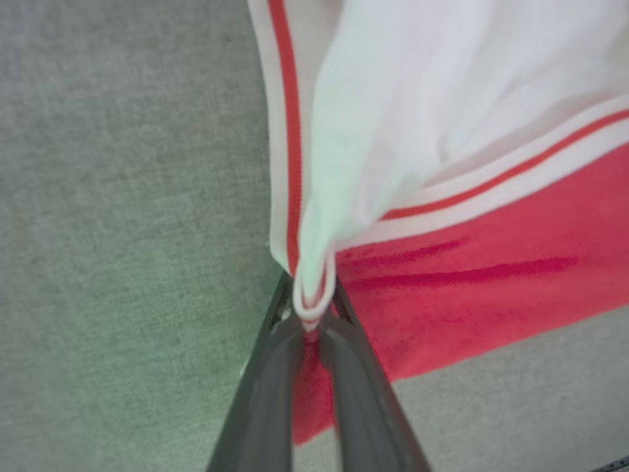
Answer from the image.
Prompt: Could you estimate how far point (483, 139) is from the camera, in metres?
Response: It's about 0.103 m away.

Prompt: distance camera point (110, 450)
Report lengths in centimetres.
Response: 11.9 cm.

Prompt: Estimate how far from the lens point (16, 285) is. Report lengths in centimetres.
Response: Its depth is about 9.6 cm.

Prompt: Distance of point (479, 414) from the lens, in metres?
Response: 0.150 m.

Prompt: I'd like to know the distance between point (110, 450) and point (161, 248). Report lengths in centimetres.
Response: They're about 8.5 cm apart.

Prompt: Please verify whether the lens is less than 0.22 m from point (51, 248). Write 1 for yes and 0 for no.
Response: 1

